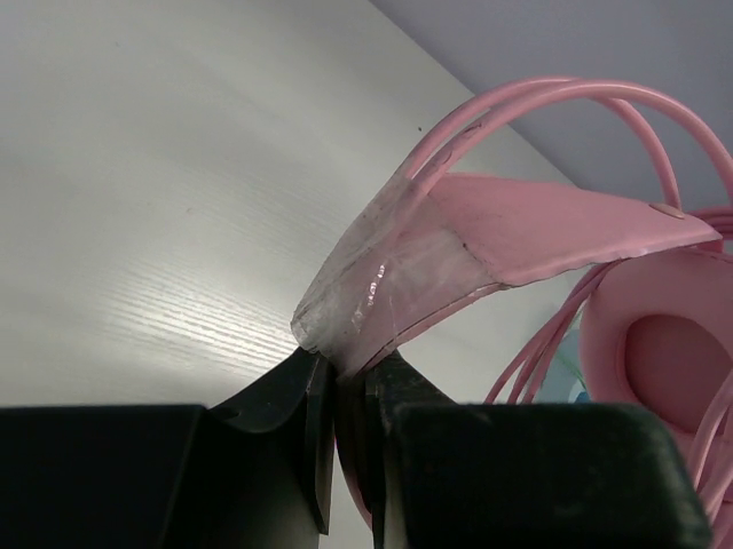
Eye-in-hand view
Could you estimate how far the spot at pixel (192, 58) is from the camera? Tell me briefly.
The estimated depth of the spot at pixel (192, 58) from the camera is 35.4 centimetres.
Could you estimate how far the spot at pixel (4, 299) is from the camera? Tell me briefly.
The estimated depth of the spot at pixel (4, 299) from the camera is 24.1 centimetres.
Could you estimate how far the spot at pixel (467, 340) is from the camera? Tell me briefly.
The estimated depth of the spot at pixel (467, 340) from the camera is 47.4 centimetres.
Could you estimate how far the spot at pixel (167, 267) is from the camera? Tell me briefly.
The estimated depth of the spot at pixel (167, 267) from the camera is 30.0 centimetres.
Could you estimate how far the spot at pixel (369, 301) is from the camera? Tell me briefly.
The estimated depth of the spot at pixel (369, 301) from the camera is 10.8 centimetres.
